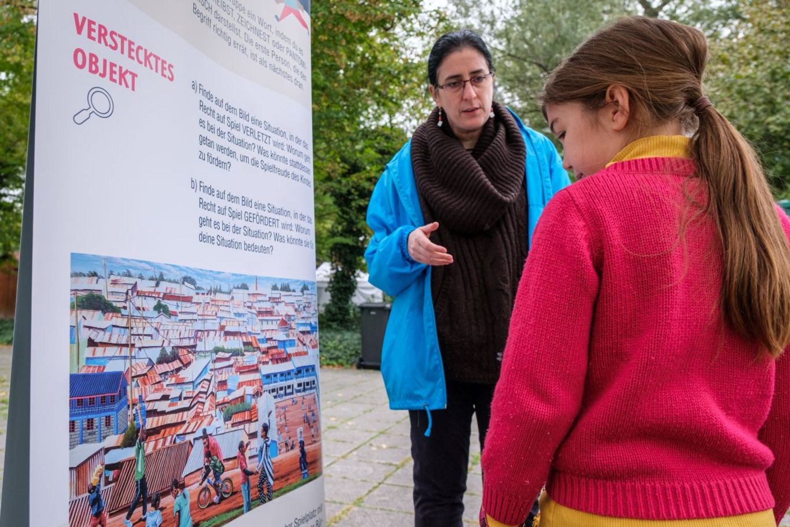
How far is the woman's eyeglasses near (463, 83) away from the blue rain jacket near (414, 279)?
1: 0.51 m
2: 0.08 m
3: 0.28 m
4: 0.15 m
1
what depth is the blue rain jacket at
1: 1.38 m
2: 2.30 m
2
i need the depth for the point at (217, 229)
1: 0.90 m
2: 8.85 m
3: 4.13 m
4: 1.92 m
4
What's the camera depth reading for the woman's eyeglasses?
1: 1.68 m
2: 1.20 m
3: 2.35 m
3
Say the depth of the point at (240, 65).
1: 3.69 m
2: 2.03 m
2
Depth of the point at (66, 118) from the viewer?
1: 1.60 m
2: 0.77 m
1
